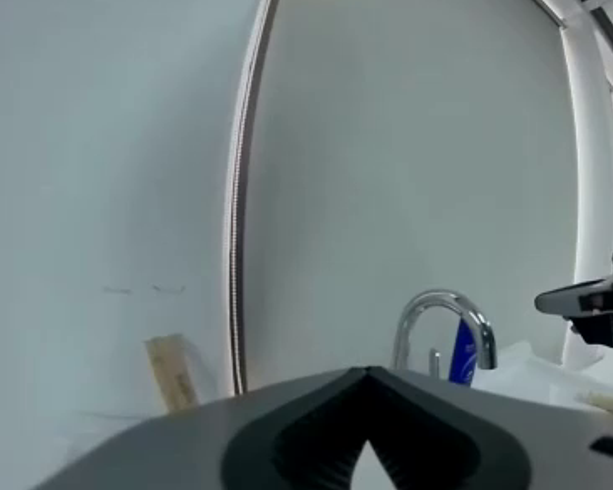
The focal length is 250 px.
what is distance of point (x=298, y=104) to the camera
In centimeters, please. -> Around 48 centimeters.
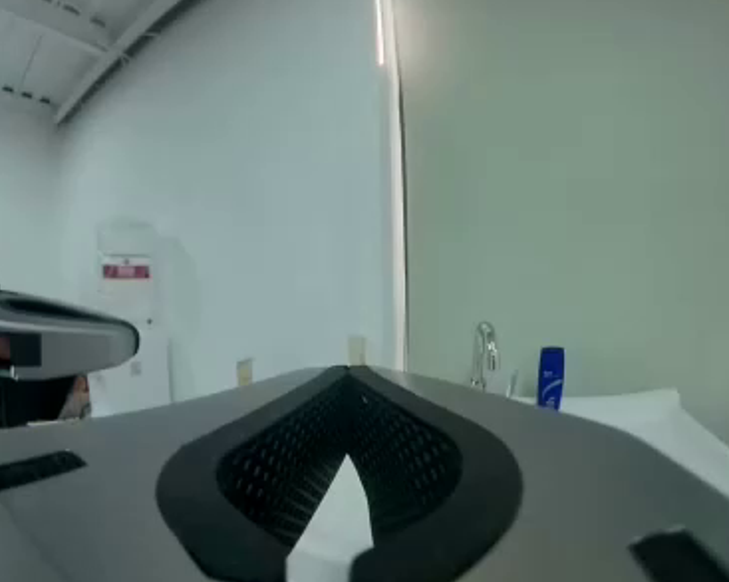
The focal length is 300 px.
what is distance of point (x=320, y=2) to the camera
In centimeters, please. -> Around 78 centimeters.
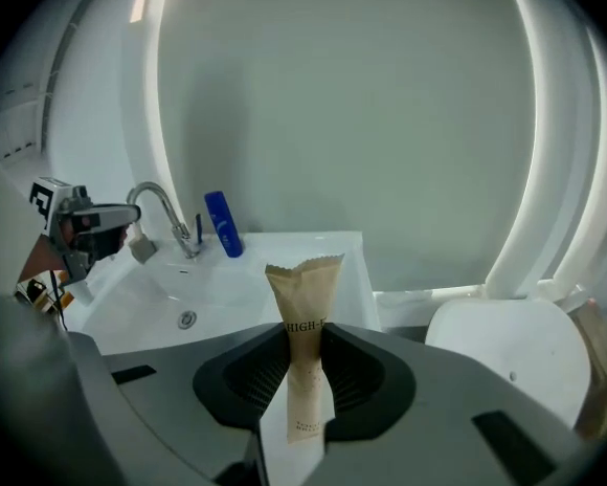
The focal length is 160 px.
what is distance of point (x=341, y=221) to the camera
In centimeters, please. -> Around 51 centimeters.
